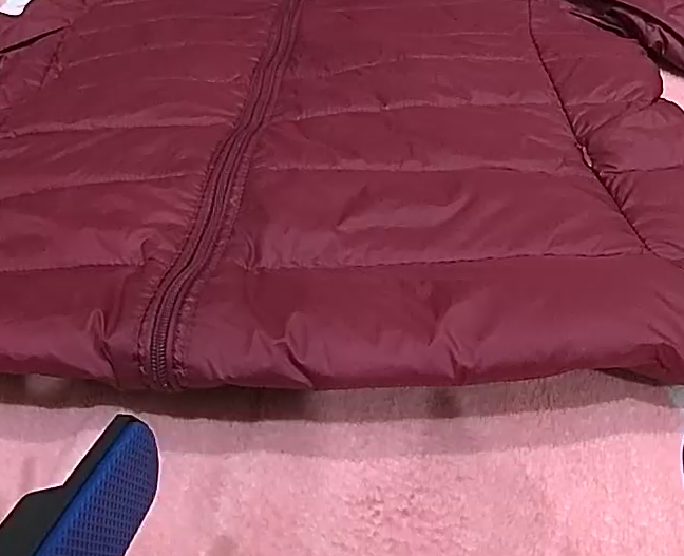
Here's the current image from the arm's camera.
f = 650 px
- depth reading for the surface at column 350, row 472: 211 mm.
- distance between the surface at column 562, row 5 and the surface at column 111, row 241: 380 mm.
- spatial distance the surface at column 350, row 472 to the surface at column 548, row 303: 86 mm.
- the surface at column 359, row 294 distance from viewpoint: 220 mm.
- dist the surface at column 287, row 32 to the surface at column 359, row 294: 292 mm.
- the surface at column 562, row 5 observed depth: 453 mm.
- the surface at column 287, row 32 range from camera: 445 mm.
